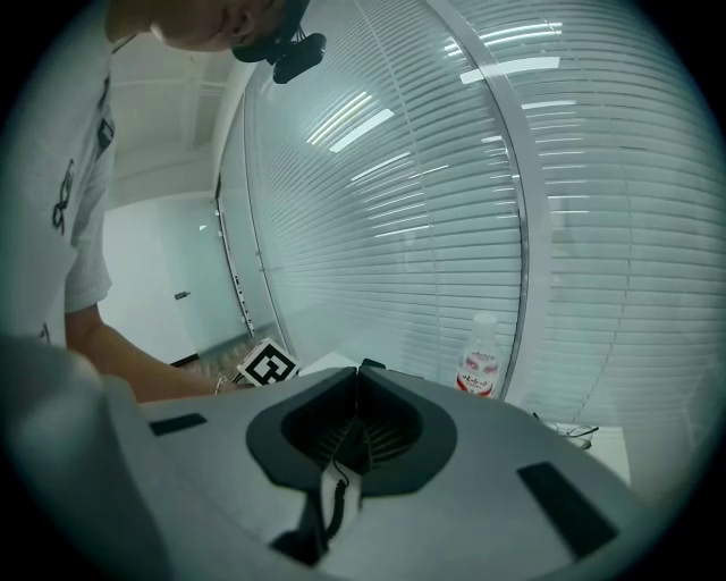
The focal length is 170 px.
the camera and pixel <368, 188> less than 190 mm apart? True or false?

False.

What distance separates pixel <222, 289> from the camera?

Roughly 214 cm.

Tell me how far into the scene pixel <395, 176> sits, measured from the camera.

Roughly 30 cm.

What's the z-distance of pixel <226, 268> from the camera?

Roughly 217 cm.

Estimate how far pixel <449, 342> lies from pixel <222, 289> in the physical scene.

Roughly 292 cm.

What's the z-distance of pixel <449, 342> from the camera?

Roughly 32 cm.

